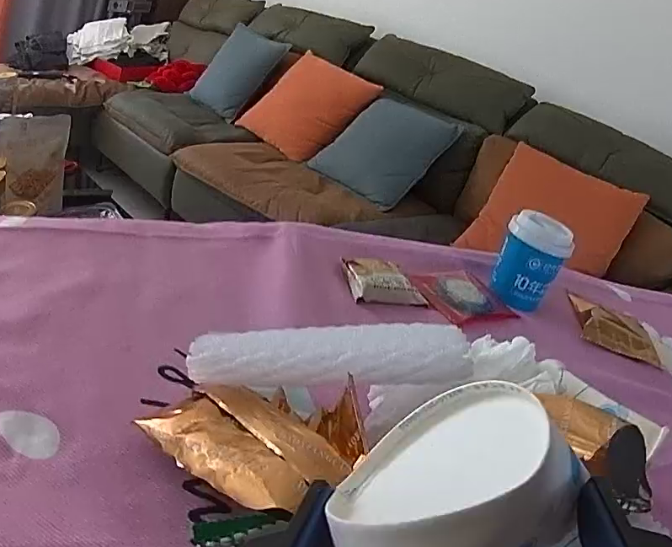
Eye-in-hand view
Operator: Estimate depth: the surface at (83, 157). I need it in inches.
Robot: Maybe 84.5 in.
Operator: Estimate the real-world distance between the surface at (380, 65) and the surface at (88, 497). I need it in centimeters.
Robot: Close to 195.1 cm.
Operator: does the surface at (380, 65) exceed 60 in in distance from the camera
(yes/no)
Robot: yes
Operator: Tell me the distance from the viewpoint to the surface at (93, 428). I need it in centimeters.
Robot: Somewhere near 18.9 cm.
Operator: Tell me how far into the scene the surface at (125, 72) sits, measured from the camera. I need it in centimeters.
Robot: 225.5 cm or so.
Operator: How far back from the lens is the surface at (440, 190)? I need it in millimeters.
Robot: Around 1620 mm.
